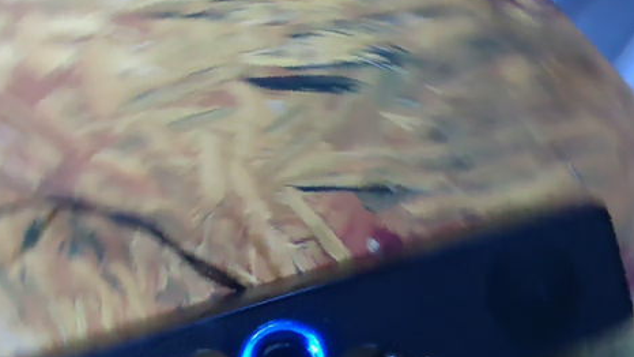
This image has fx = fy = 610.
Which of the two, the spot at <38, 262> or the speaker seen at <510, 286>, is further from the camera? spot at <38, 262>
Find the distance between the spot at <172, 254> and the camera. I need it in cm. 32.0
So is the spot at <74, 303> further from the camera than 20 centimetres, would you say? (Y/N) Y
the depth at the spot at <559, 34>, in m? 0.342
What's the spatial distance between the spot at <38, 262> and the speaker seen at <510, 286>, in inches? 9.2
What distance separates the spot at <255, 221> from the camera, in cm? 32.4
